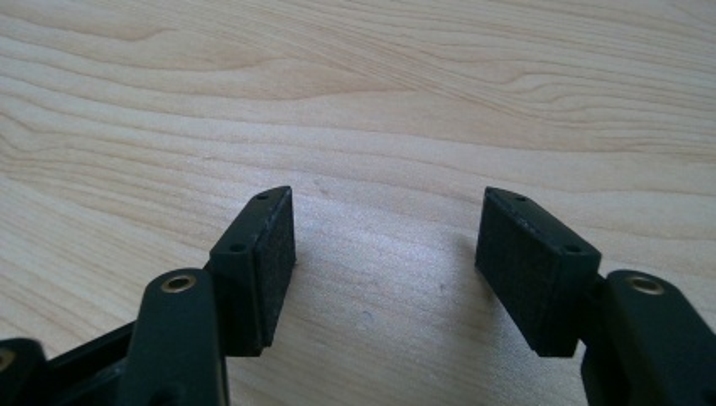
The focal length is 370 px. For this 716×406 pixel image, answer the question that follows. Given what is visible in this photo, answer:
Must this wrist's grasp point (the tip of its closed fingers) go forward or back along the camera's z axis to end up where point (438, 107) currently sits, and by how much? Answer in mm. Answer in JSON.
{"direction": "forward", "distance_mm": 24}

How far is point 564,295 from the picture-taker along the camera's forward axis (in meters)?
0.066

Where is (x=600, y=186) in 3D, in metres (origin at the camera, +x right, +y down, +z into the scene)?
(0.080, -0.005, 0.120)

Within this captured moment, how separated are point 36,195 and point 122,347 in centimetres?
8.8

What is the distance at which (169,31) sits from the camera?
0.157 metres

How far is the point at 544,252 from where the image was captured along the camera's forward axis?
68 mm

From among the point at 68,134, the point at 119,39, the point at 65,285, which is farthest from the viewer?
the point at 119,39

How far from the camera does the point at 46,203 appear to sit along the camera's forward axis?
0.382 ft

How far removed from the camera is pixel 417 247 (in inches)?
4.29

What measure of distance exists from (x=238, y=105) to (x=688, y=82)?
174 mm

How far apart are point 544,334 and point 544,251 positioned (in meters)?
0.016

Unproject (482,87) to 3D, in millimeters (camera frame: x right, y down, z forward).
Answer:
(48, -45, 141)

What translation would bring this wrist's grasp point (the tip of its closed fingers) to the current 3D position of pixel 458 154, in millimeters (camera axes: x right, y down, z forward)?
(26, -23, 13)

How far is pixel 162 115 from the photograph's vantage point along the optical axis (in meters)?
0.134

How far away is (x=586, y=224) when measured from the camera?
113mm

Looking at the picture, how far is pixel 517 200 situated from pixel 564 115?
2.77 inches

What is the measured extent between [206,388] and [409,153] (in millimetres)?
98

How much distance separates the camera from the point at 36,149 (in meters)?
0.126

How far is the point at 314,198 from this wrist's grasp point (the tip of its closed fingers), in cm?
2.4

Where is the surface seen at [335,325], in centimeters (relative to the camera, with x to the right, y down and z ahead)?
(-0.6, 3.3, 9.8)

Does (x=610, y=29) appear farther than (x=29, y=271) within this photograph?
Yes

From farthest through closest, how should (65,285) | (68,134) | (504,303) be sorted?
(68,134), (65,285), (504,303)

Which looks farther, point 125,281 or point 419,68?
point 419,68

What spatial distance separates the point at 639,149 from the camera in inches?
5.01

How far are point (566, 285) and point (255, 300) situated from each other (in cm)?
5.6

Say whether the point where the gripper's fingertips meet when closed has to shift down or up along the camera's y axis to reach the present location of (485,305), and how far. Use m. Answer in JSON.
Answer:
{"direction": "down", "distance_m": 0.022}

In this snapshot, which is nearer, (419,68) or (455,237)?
(455,237)
